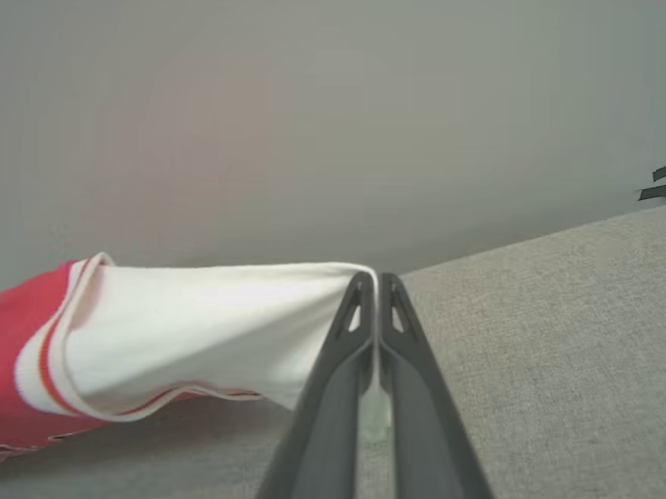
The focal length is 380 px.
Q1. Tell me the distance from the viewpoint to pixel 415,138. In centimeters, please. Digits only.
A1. 38.3

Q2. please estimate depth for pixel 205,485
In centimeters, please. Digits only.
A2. 21.0

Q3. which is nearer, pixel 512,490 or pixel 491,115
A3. pixel 512,490

